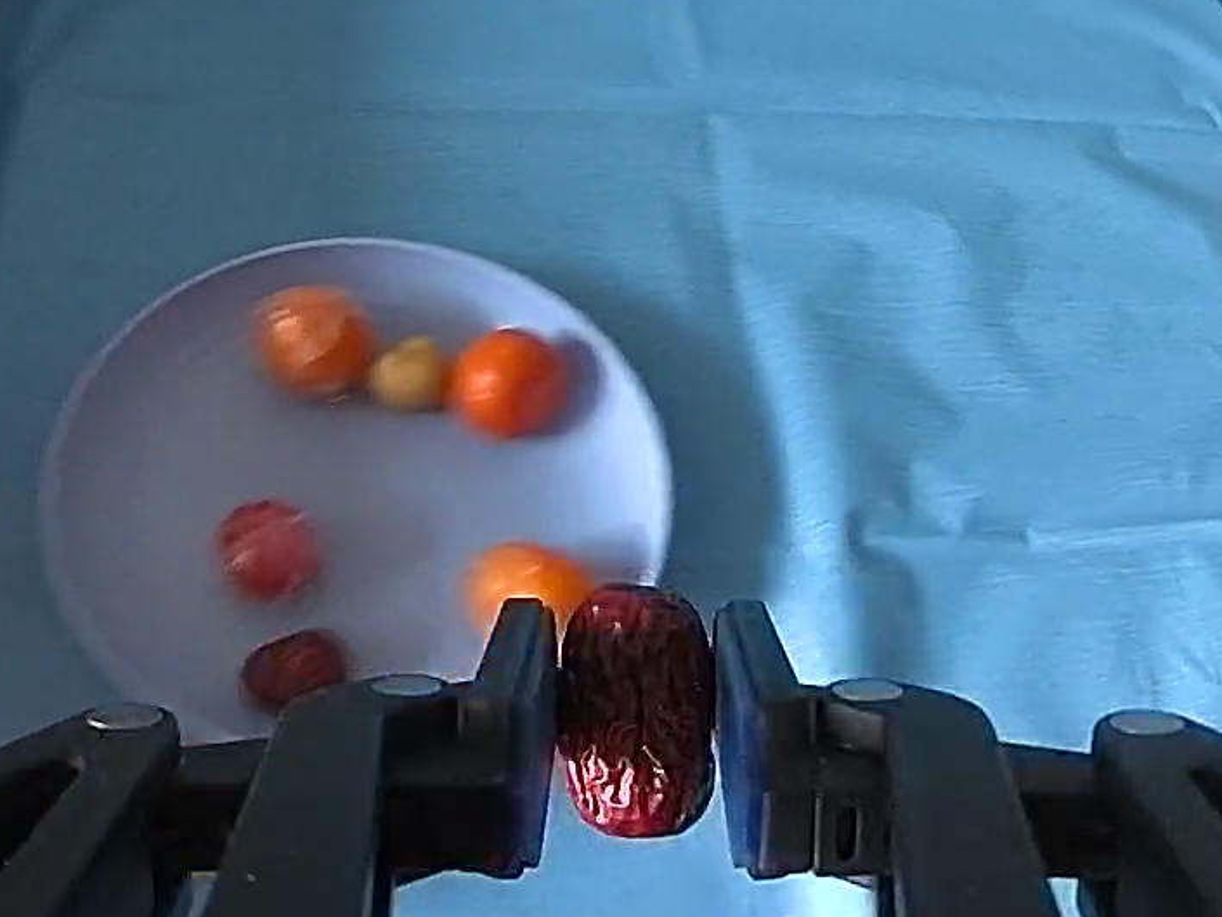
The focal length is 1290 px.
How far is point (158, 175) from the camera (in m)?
0.481
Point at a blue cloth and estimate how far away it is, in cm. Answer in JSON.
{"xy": [923, 212], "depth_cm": 52.8}
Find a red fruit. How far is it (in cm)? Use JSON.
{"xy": [635, 735], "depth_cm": 13.4}
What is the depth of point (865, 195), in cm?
53.0
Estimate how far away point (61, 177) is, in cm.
47.1
